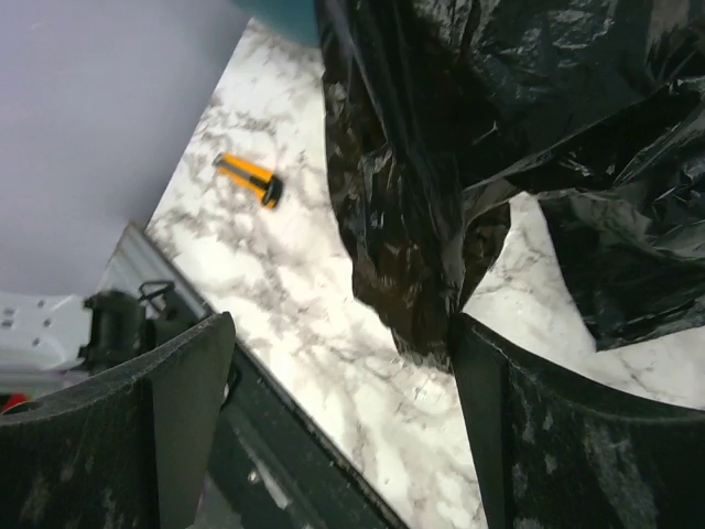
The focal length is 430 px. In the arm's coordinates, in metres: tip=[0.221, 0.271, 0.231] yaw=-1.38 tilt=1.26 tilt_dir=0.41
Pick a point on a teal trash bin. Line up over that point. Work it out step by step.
Teal trash bin: at (288, 17)
Spot straight below the gripper: (517, 367)
Error right in the picture ~ -0.164 m
Error up in the picture ~ 0.365 m
Picture right, in the arm's axes = (cos(yaw), sin(yaw)) = (cos(-1.38), sin(-1.38)) = (0.190, -0.982)
Picture up, in the arm's axes = (-sin(yaw), cos(yaw)) = (0.982, 0.190)
Move = error right * picture right + error up * picture up = -0.164 * (0.190, -0.982) + 0.365 * (0.982, 0.190) = (0.327, 0.230) m
Target = tip + move = (0.221, 0.271) + (0.327, 0.230) = (0.548, 0.501) m
Length of the move = sqrt(0.327**2 + 0.230**2) = 0.400 m
Lined up before moving (within 0.02 m)? 0.400 >= 0.02, so no
